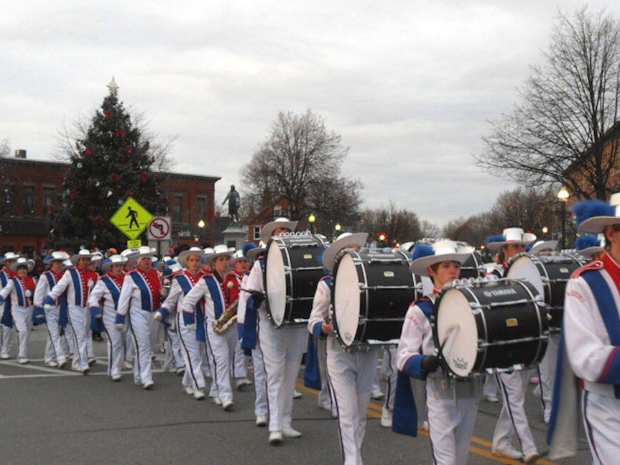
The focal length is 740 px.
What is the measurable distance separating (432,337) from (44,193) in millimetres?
64532

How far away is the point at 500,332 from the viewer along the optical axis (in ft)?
15.2

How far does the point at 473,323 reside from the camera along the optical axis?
181 inches

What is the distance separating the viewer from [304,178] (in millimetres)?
58183

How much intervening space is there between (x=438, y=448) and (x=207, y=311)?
562 cm

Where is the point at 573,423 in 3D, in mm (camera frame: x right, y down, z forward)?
(1508, 1094, 4260)

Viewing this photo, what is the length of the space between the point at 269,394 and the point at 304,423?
3.23 ft

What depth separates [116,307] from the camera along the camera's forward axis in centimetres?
1224

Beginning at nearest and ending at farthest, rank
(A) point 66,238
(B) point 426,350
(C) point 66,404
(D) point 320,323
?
(B) point 426,350 → (D) point 320,323 → (C) point 66,404 → (A) point 66,238

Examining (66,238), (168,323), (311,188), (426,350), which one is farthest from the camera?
(311,188)

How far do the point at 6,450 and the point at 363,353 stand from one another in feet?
12.1

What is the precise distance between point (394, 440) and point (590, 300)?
4175 mm

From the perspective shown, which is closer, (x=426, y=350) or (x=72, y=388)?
(x=426, y=350)

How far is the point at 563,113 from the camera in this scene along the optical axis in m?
31.7

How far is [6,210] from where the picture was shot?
57.4 metres

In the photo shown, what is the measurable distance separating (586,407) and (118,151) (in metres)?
26.9

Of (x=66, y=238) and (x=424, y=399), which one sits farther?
(x=66, y=238)

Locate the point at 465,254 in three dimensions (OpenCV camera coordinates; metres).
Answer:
(1.08, 0.15, 5.15)

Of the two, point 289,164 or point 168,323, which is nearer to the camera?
point 168,323

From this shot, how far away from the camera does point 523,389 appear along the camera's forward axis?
6988 mm

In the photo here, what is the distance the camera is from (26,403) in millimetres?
9838

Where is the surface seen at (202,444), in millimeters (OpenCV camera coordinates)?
(-1112, 2187, 7574)

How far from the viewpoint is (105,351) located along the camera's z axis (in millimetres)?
16446
